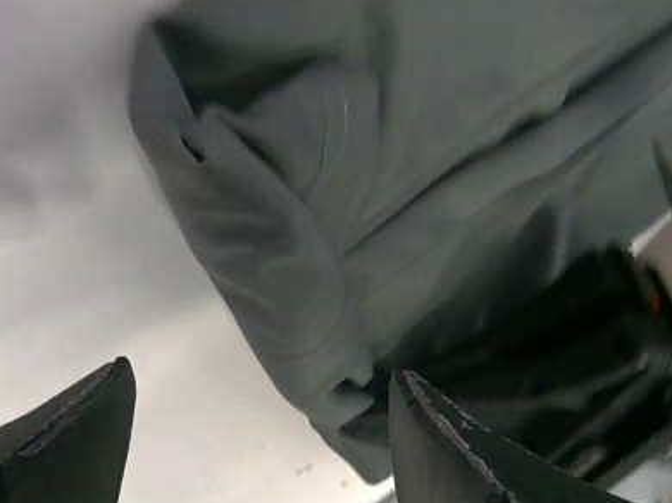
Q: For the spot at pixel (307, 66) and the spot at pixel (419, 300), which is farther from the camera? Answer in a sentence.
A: The spot at pixel (419, 300) is further away.
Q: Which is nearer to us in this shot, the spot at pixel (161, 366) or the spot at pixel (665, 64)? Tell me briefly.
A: the spot at pixel (161, 366)
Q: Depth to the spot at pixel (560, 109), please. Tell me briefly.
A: 269 mm.
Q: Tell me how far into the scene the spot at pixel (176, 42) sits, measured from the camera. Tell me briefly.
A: 164 mm.
